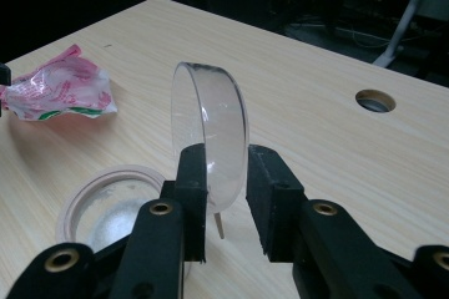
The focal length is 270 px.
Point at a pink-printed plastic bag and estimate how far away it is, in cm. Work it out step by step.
Pixel: (66, 87)
Endpoints: (22, 119), (104, 72)
Size in pixels = √((104 − 22)² + (119 − 72)²) = 95 px
Actual size ≈ 12.8 cm
Depth = focal length × actual size / size in pixels = 270 × 12.8 / 95 = 36.4 cm
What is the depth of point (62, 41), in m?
0.535
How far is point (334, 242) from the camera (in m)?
0.059
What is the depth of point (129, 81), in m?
0.429
